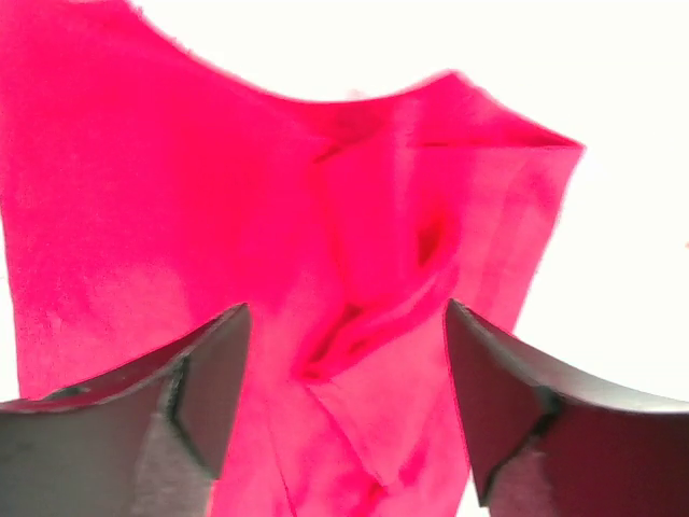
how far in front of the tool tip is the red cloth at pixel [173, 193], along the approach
Around 50 millimetres forward.

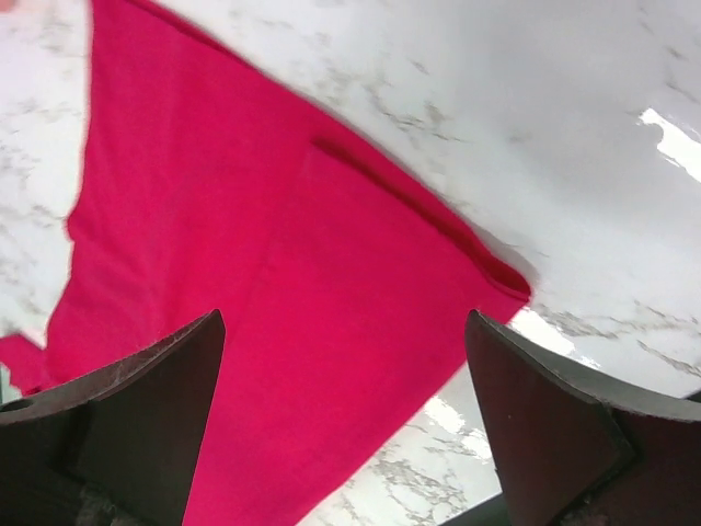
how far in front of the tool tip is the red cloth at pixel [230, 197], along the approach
Around 133 millimetres forward.

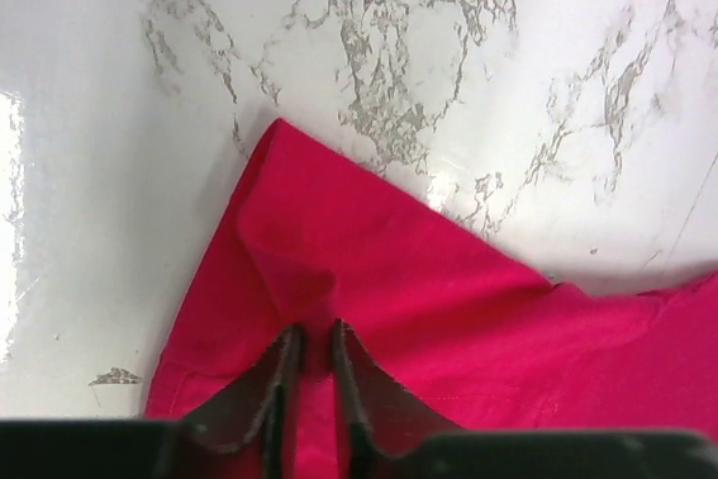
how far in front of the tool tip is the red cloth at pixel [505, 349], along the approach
Around 19 millimetres forward.

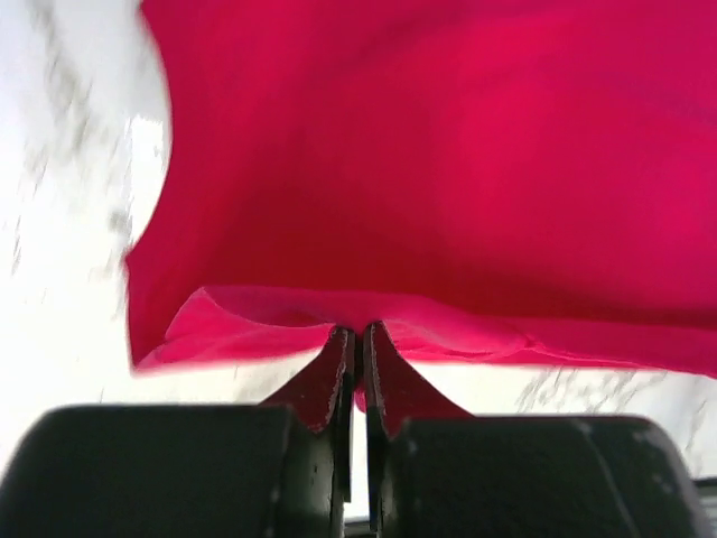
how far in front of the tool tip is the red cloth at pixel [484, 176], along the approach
Around 131 millimetres forward.

